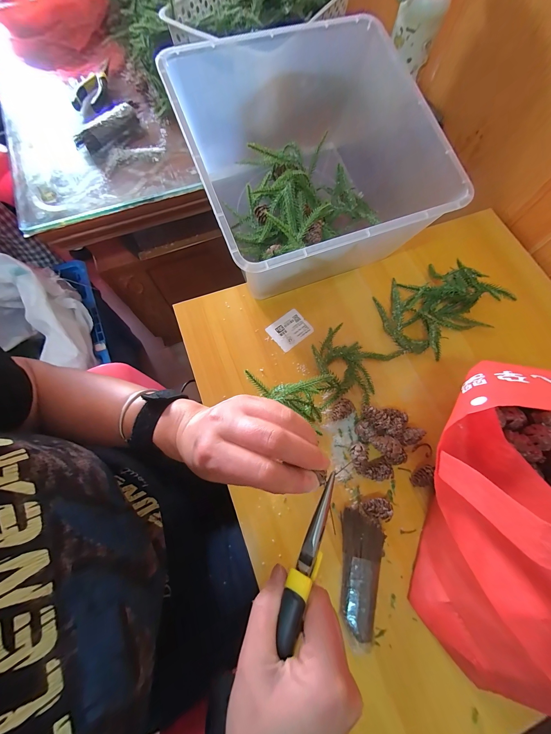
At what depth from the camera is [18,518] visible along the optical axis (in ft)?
0.504

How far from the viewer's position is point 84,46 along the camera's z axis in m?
0.593

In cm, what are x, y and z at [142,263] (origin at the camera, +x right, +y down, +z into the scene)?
(-28.8, -22.5, 57.7)

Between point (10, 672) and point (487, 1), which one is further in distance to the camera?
point (487, 1)

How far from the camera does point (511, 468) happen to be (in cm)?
21.4

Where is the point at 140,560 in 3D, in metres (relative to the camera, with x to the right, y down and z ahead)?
(-0.102, 0.146, 0.201)

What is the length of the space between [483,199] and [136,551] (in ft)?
2.462

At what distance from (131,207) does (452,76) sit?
646mm

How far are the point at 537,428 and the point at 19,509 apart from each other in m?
0.406

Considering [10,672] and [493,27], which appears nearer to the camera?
[10,672]

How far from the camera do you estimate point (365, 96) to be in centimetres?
42.7

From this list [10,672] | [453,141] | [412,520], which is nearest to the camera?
[10,672]

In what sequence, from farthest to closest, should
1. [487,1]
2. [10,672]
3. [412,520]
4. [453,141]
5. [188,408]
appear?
[453,141] → [487,1] → [412,520] → [188,408] → [10,672]

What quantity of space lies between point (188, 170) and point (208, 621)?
69.2cm

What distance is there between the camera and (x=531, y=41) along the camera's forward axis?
39.5 centimetres

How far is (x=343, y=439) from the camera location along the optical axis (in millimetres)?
350

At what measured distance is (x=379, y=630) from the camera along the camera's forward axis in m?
0.287

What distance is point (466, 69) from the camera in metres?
0.482

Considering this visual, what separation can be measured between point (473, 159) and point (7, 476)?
2.588 feet

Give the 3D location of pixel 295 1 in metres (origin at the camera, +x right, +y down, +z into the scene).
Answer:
(0.031, -0.570, 0.416)

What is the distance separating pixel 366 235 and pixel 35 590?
381 mm

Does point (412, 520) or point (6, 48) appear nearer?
point (412, 520)

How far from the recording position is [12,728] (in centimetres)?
12.1
